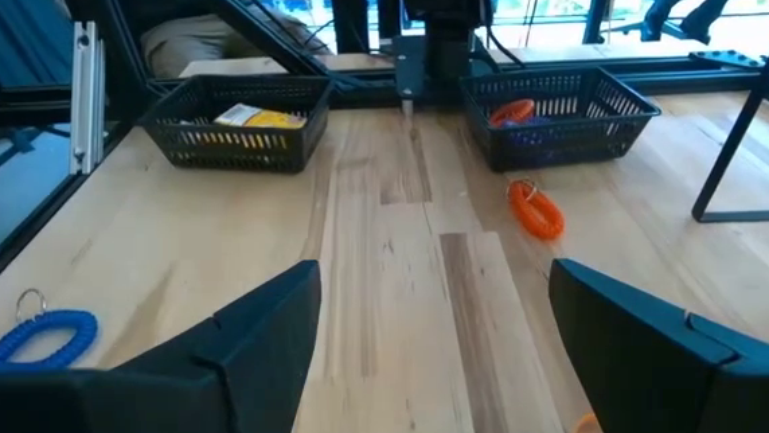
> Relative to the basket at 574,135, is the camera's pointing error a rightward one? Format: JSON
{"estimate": "no"}
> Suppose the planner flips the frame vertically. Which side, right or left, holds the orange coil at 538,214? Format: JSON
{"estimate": "right"}
